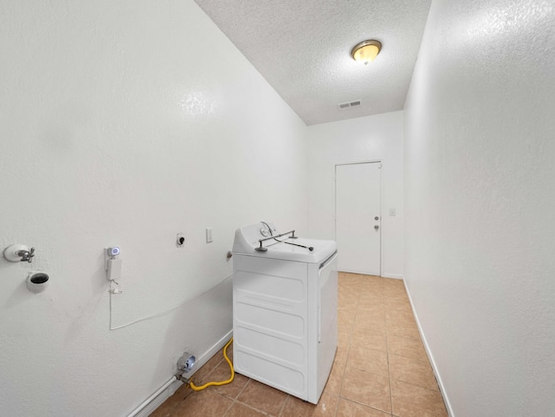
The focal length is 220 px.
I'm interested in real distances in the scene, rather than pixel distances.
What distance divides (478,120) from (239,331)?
180cm

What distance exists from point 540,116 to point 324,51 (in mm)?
2107

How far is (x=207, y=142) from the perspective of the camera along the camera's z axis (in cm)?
176

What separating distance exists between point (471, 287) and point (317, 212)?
316 cm

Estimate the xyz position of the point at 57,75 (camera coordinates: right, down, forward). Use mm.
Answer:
(-958, -575, 943)

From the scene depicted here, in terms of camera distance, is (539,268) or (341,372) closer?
(539,268)

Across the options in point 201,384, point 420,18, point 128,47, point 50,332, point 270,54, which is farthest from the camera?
point 270,54

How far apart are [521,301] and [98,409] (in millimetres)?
1821

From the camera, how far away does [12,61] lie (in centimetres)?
83

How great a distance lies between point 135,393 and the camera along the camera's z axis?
1247 mm

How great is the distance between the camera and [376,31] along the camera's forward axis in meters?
1.96

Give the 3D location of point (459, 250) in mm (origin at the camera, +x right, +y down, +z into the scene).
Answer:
(944, 218, 1141)

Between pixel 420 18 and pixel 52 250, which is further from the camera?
pixel 420 18

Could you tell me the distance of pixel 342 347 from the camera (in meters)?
1.92

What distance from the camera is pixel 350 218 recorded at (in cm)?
392

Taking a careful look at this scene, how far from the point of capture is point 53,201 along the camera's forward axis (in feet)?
3.07

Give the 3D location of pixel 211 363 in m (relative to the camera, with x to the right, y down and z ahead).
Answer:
(-0.53, 1.24, 1.75)

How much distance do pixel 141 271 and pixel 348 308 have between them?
90.1 inches

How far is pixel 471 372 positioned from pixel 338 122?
3.71 metres

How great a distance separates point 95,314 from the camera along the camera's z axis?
1080 millimetres

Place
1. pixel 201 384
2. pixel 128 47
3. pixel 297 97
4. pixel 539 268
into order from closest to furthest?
1. pixel 539 268
2. pixel 128 47
3. pixel 201 384
4. pixel 297 97

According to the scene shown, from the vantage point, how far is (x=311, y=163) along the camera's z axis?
4162mm

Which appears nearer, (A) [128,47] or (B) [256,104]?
(A) [128,47]
